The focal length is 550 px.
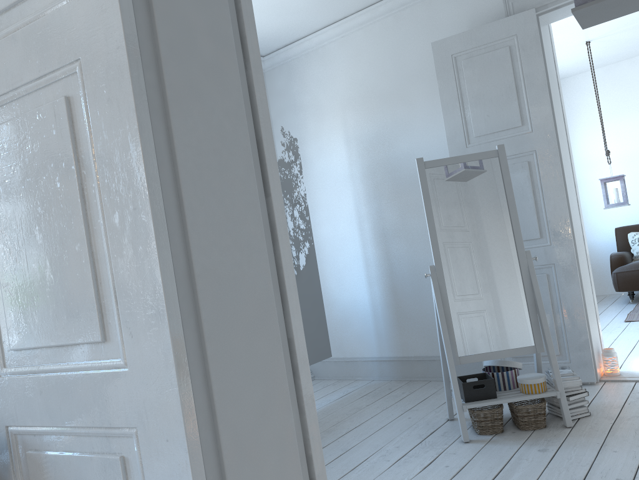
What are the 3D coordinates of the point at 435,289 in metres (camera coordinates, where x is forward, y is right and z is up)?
(2.97, 0.62, -0.21)

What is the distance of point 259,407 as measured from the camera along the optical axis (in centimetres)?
115

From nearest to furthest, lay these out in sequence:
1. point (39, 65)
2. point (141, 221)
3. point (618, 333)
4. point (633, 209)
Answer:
point (141, 221) < point (39, 65) < point (618, 333) < point (633, 209)

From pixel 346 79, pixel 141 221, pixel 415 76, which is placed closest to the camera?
pixel 141 221

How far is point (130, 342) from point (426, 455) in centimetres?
206

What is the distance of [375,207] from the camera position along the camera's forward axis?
4.33 m

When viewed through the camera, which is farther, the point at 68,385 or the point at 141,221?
the point at 68,385

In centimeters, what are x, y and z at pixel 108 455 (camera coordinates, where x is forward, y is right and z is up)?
(111, -42, -41)

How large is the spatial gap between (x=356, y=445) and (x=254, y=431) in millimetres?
2015

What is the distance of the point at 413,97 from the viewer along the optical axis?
4.05 meters

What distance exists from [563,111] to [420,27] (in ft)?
3.80

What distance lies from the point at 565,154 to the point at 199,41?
3.02 meters

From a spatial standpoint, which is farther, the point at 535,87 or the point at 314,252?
the point at 314,252

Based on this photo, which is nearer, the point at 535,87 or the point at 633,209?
the point at 535,87

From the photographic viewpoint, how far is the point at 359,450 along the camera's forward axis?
2.91 m

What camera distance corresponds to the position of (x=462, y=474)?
7.96 ft

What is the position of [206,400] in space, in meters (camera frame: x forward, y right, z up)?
(1.07, -0.22, -0.29)

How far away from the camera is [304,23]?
421 cm

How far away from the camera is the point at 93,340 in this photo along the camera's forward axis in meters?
1.10

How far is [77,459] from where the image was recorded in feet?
3.76

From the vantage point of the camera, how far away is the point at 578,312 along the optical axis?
340 cm

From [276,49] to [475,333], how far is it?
296 centimetres

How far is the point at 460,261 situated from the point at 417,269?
116 centimetres
